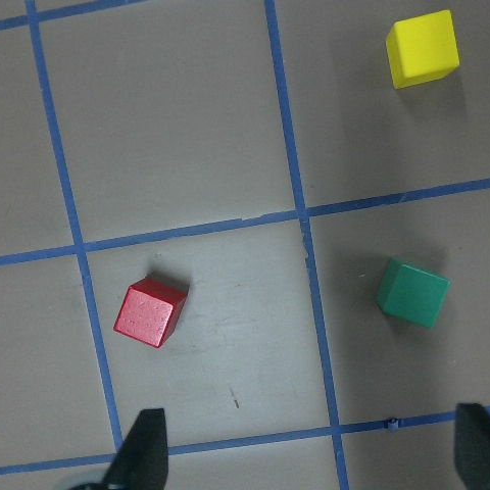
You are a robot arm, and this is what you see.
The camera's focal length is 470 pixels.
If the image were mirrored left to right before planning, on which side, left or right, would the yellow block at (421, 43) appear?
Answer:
Left
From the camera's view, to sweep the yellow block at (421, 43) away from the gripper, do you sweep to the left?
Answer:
No
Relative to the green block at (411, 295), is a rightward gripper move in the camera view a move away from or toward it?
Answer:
Toward
